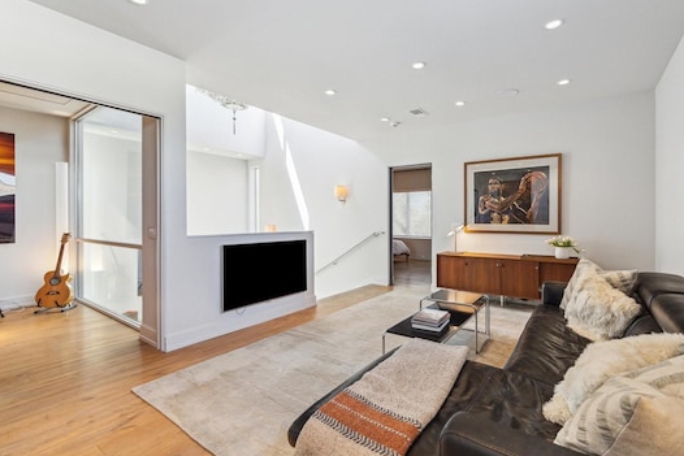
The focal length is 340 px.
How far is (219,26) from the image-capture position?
2.77 m

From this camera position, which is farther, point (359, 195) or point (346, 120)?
point (359, 195)

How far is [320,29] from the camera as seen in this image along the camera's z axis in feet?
9.02

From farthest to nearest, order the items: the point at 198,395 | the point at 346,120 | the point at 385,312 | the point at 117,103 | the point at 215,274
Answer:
the point at 346,120 > the point at 385,312 > the point at 215,274 > the point at 117,103 > the point at 198,395

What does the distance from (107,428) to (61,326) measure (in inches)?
99.9

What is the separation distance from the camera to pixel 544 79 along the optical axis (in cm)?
358

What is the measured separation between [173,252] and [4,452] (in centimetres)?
171

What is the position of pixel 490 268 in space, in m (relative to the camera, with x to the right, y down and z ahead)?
(2.09, 0.56, 4.63)

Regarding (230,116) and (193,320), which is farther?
(230,116)

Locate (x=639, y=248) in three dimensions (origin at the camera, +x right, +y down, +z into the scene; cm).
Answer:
(366, 25, 397)

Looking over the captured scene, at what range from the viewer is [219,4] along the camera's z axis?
2479 millimetres

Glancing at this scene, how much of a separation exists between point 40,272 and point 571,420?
6.25 metres

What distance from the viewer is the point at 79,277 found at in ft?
16.7

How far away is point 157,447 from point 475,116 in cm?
512

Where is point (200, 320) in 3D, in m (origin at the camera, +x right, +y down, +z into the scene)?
(-1.40, 0.92, 3.53)

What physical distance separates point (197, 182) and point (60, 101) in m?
3.30

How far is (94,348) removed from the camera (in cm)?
335

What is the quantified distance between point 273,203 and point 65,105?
154 inches

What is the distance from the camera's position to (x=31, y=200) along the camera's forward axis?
4927 millimetres

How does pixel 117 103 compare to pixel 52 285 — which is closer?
pixel 117 103

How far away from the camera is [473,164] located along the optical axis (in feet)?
16.8

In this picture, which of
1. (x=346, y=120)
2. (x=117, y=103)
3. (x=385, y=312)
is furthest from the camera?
(x=346, y=120)

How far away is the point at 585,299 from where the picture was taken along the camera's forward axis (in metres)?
2.34
